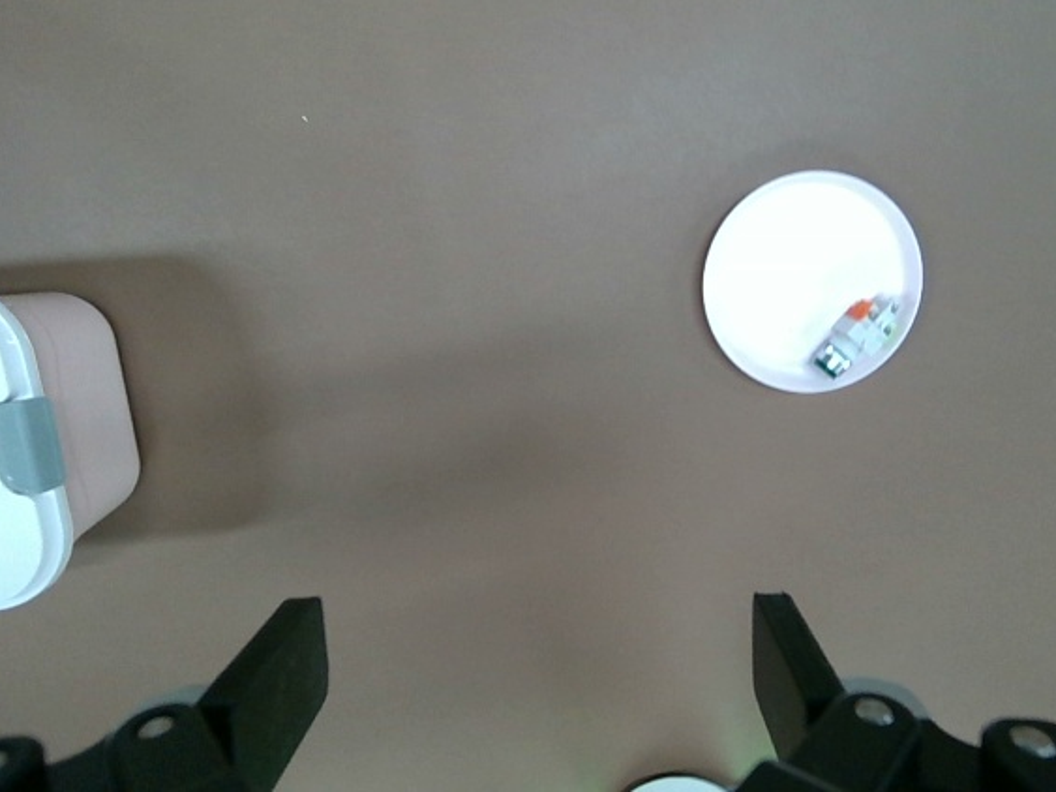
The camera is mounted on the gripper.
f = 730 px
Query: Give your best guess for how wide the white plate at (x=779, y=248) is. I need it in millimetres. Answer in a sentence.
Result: The true width of the white plate at (x=779, y=248) is 186 mm.
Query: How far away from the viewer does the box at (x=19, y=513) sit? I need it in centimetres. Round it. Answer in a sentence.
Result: The box at (x=19, y=513) sits 49 cm from the camera.
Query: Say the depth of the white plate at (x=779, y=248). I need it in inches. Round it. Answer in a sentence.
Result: The camera sees the white plate at (x=779, y=248) at a depth of 24 in.
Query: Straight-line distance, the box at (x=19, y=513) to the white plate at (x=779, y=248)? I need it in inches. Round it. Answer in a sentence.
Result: The white plate at (x=779, y=248) lies at a distance from the box at (x=19, y=513) of about 24 in.
